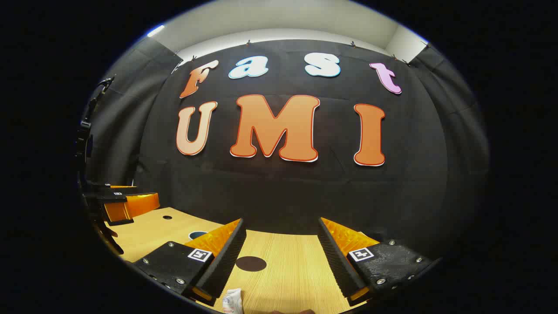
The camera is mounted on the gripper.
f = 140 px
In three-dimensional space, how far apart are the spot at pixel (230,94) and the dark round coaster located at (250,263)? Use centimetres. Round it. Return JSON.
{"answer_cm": 77}
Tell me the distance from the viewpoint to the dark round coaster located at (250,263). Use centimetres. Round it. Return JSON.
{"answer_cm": 29}
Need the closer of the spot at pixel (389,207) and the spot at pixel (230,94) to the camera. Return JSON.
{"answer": "spot at pixel (389,207)"}
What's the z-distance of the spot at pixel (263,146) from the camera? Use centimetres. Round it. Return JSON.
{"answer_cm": 53}
